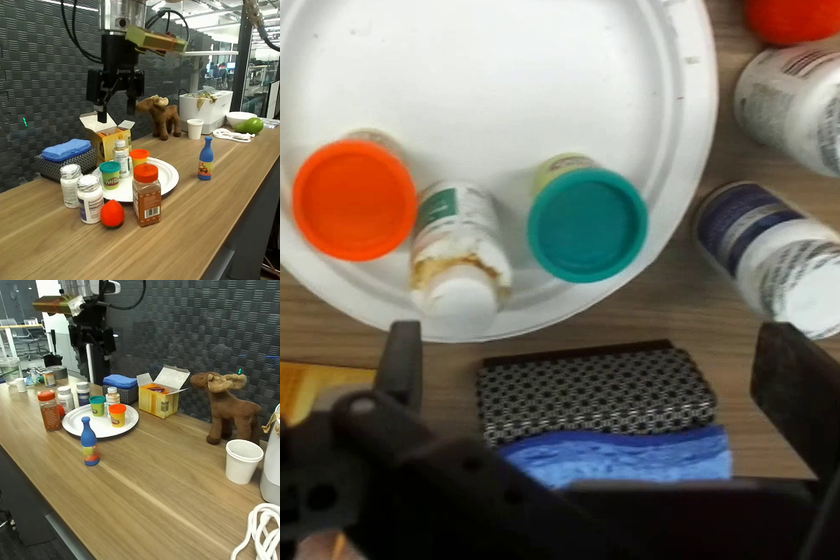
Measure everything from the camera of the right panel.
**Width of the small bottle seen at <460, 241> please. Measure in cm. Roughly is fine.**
~4cm.

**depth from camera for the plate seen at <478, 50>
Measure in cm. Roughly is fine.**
~28cm.

